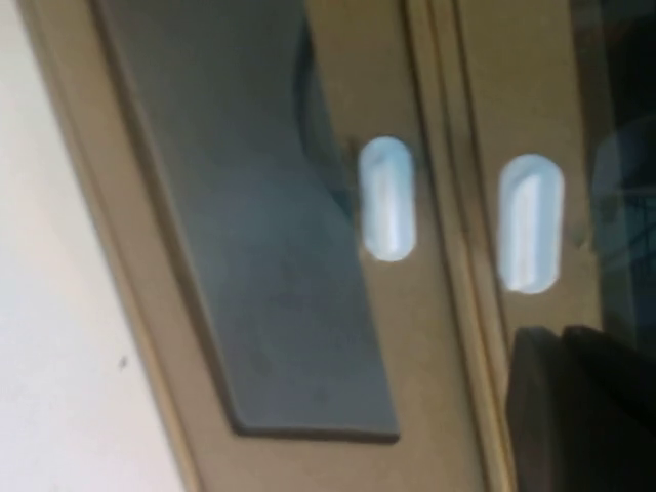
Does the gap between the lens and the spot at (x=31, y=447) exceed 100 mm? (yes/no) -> yes
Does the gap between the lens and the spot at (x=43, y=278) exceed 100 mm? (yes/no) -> yes
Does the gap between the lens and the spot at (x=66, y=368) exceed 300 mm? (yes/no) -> no
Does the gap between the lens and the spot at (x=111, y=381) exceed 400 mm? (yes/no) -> no
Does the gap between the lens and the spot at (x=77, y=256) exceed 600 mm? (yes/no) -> no
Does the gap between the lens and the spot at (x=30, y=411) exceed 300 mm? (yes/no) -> no
